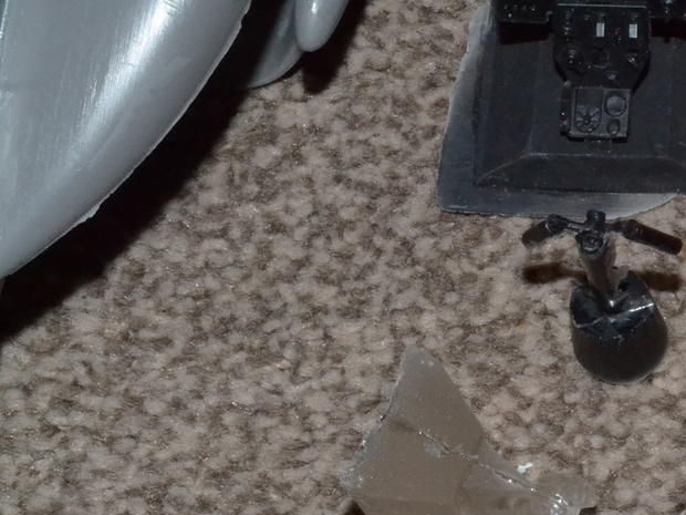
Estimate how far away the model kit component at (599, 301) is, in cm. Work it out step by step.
Endpoints: (602, 212), (602, 381)
True size ≈ 2.5 cm
Size in pixels = 381 − 212 = 169 px
Focal length ≈ 3020 px
Distance from the camera = focal length × true size ÷ size in pixels = 3020 × 2.5 ÷ 169 = 44.7 cm
